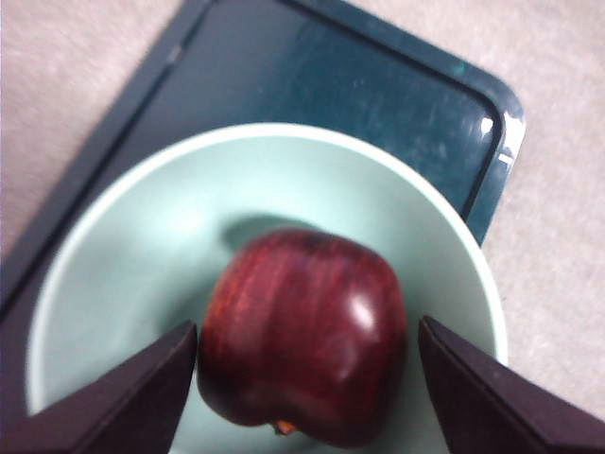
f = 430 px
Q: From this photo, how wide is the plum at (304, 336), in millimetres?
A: About 54 mm, judging by the image.
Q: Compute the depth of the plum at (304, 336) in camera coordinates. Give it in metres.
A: Around 0.104 m.
